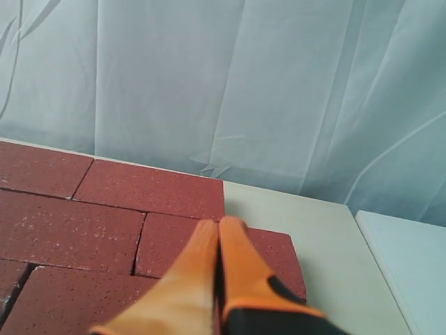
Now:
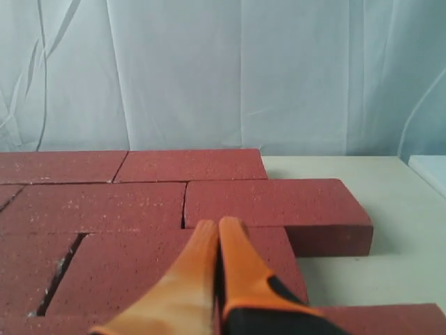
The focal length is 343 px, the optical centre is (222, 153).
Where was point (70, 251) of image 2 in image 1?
[17, 286]
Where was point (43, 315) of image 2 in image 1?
out of view
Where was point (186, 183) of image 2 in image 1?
[145, 214]
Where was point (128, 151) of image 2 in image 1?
[94, 159]
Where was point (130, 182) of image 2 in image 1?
[89, 202]
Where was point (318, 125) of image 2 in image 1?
[284, 163]
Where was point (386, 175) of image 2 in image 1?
[333, 226]
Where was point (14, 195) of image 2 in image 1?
out of view
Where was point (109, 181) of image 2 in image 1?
[68, 197]
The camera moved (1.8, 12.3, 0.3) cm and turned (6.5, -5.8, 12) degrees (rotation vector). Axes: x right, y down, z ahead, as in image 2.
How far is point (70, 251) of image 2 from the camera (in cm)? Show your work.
Match in image 1: (17, 286)
Lens distortion: small
Without the rotation = (17, 286) rotated by (-6.5, 5.8, -12) degrees = (87, 362)
Shift in y = 362 - 251 = 111 px
Pixels from centre = 362 - 153 = 209 px
Depth = (focal length × move down - pixels from centre × move ahead) / shift = (343 × 12.3 - 209 × 0.3) / 111 = (4218.9 - 62.7) / 111 = 4156.2 / 111 = 37.4 cm
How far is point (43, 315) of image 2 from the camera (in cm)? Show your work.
Match in image 1: out of view, so can't triangulate
Depth by eye ≈ 30.4 cm
